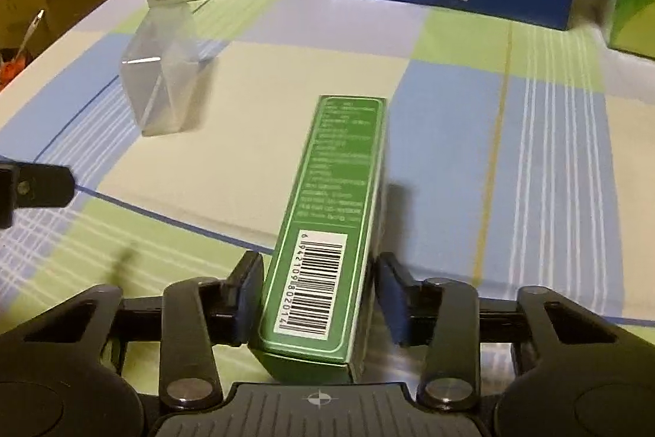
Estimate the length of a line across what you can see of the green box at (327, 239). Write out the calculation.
Actual size ≈ 3.2 cm
Opposite edges: (278, 233), (374, 245)
Apparent size = √((374 - 278)² + (245 - 233)²) = 97 px
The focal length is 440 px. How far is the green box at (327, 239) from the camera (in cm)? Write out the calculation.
Depth = focal length × actual size / apparent size = 440 × 3.2 / 97 = 14.5 cm
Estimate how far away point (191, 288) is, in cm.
9.2
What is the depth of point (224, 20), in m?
0.377
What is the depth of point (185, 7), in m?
0.293
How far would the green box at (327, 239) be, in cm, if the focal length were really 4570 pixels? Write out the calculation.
Depth = focal length × actual size / apparent size = 4570 × 3.2 / 97 = 150.8 cm
